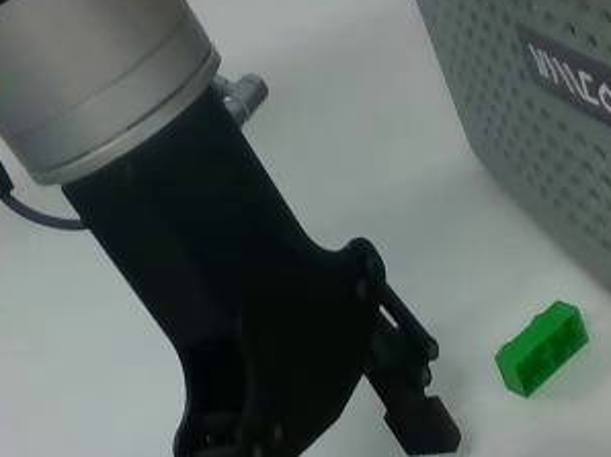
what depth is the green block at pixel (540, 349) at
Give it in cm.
41.0 centimetres
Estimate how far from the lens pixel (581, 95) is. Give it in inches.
13.9 inches
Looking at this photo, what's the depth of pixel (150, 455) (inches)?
18.0 inches
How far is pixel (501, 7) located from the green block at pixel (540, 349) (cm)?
11.2 centimetres
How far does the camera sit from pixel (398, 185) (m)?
0.534 metres
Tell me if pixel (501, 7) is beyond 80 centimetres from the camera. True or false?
False
